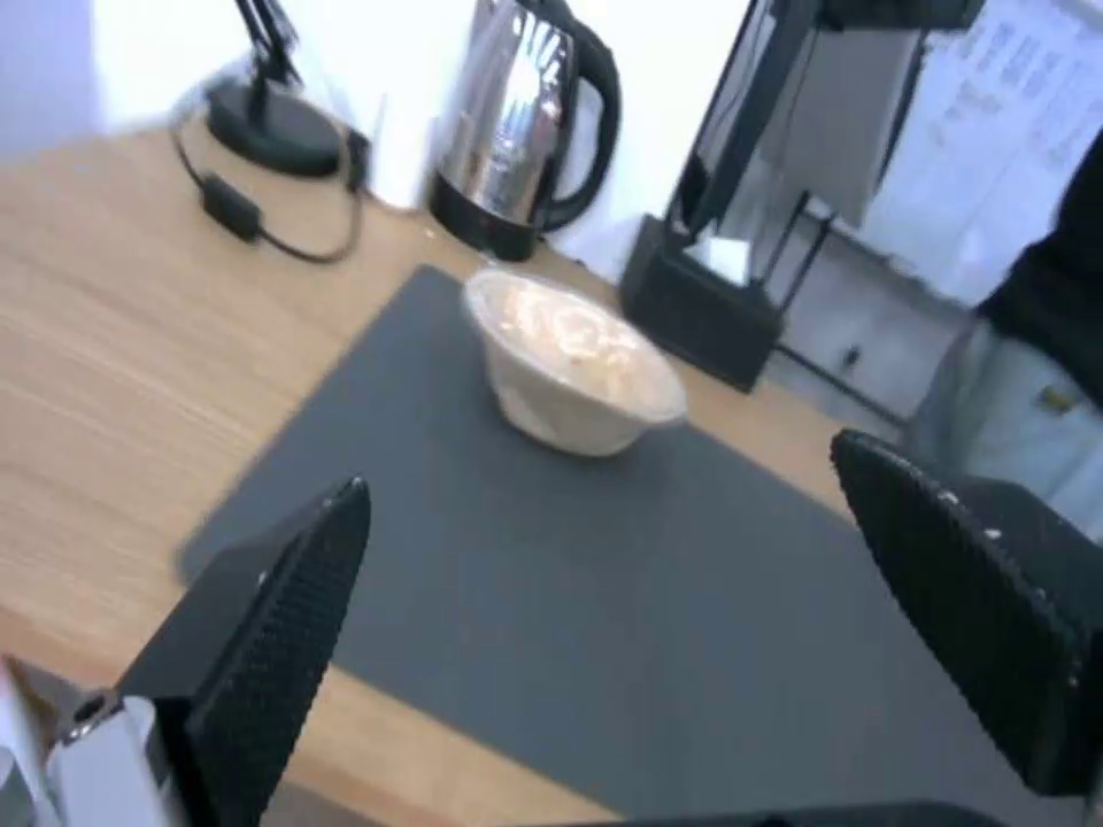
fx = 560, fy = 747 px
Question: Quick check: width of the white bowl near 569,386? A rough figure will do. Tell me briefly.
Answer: In reality, the white bowl near 569,386 is 17cm wide.

